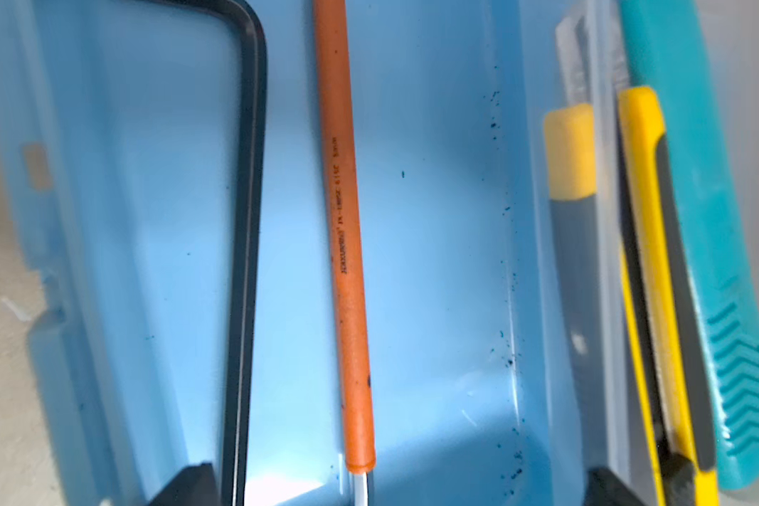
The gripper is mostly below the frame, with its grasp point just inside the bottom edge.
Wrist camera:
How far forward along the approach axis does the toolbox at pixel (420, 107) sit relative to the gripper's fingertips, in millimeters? 119 mm
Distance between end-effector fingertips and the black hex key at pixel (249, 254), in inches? 3.5 in
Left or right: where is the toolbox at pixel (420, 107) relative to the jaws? right
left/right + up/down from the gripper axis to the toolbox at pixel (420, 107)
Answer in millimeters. right 11 mm / up 43 mm
